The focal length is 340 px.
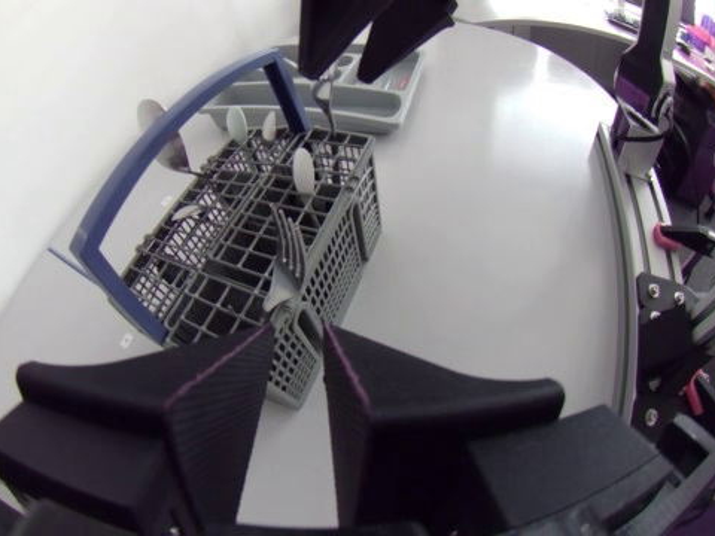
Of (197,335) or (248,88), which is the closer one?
(197,335)

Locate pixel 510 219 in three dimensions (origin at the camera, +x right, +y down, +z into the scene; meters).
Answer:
(0.175, -0.052, 0.354)

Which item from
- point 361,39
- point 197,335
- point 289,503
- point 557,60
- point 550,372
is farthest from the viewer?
point 361,39

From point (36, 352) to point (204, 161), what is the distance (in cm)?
42.5

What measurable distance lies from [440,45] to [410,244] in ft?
1.92

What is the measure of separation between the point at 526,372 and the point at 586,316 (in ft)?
0.30

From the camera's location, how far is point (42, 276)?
16.12 inches

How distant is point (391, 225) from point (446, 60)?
46.9 cm

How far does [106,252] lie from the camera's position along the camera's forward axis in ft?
1.36

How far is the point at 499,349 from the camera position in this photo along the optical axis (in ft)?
0.92

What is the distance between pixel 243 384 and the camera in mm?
76

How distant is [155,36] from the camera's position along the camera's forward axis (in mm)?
545

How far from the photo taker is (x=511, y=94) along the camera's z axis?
19.62 inches

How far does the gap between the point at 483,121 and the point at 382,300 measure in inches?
13.20

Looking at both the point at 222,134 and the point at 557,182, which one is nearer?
the point at 557,182

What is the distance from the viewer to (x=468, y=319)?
30.0cm

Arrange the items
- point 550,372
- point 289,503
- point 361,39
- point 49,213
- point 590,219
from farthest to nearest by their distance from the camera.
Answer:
1. point 361,39
2. point 49,213
3. point 590,219
4. point 550,372
5. point 289,503

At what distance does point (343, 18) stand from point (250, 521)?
1.143ft

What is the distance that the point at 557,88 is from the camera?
50.3 centimetres

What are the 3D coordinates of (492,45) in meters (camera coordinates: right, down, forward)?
(0.342, -0.515, 0.632)

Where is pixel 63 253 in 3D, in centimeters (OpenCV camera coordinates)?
(-51.8, -1.4, 43.2)

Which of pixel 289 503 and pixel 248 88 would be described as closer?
pixel 289 503

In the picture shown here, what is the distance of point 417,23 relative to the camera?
17.4 centimetres
